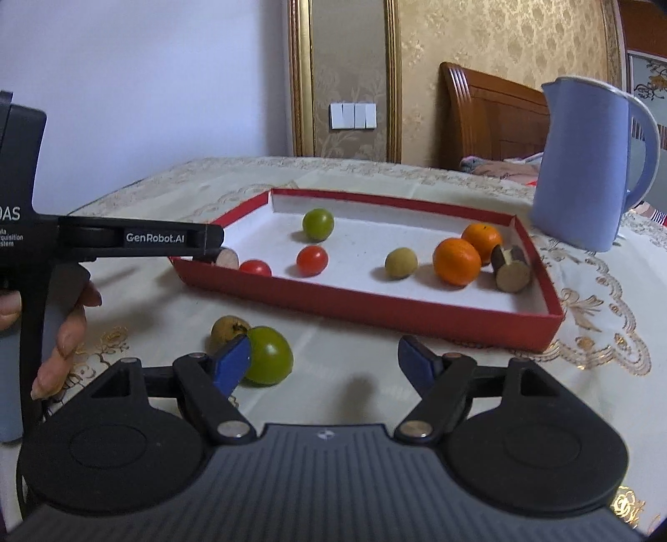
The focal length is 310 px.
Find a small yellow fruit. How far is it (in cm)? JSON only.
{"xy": [400, 263], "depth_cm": 25.5}
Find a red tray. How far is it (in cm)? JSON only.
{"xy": [375, 307], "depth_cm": 20.3}
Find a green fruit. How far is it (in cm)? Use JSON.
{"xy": [269, 355], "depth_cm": 16.6}
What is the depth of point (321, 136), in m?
1.00
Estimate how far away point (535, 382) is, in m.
0.07
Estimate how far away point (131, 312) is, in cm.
23.3
